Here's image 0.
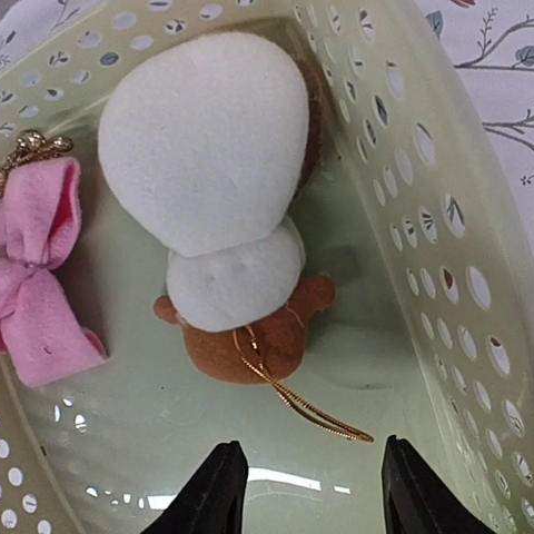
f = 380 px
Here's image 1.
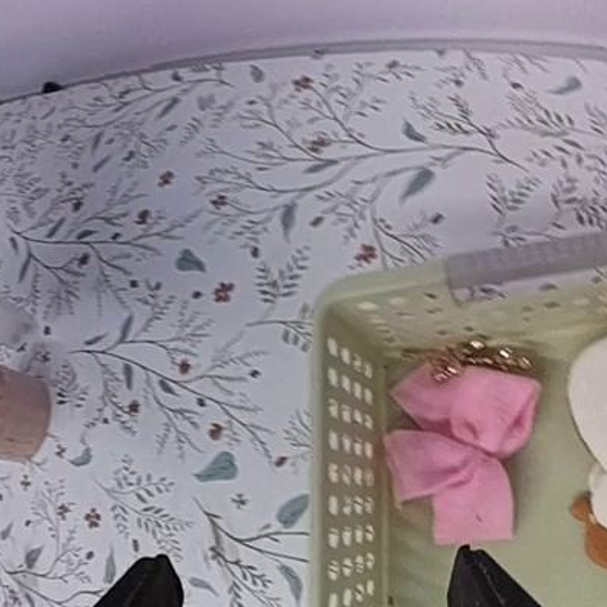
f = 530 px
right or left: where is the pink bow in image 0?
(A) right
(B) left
B
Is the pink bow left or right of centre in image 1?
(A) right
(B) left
A
